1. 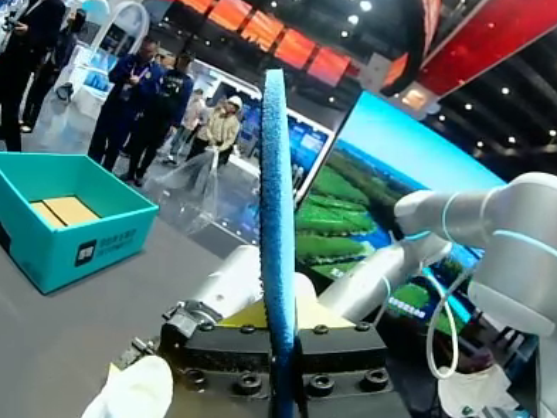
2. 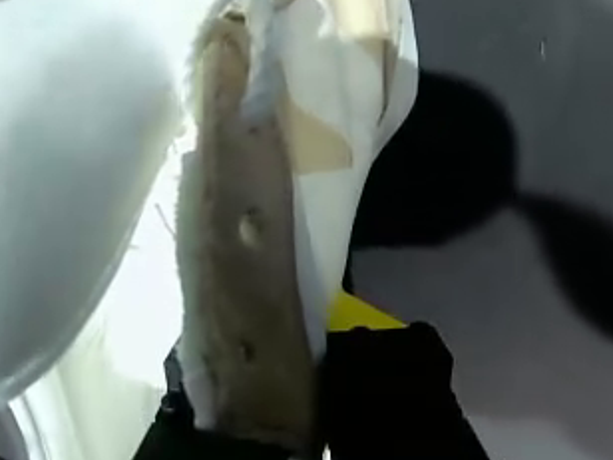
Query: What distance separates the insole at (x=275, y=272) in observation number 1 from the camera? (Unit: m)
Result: 0.08
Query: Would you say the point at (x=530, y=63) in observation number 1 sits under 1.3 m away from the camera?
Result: No
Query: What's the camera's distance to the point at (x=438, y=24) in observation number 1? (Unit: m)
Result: 3.77
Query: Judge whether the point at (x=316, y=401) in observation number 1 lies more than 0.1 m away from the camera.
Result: No
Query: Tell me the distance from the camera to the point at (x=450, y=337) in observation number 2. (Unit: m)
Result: 0.17
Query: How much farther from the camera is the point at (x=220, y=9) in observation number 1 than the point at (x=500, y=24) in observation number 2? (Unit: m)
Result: 5.13
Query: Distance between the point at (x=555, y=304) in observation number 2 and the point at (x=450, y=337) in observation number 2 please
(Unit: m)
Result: 0.05
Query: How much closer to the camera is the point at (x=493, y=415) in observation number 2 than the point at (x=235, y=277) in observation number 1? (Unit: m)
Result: 0.33
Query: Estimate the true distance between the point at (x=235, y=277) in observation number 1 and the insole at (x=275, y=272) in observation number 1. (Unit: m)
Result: 0.44
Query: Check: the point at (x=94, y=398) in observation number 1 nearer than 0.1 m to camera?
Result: No
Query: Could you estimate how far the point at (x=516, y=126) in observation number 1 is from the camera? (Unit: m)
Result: 4.58
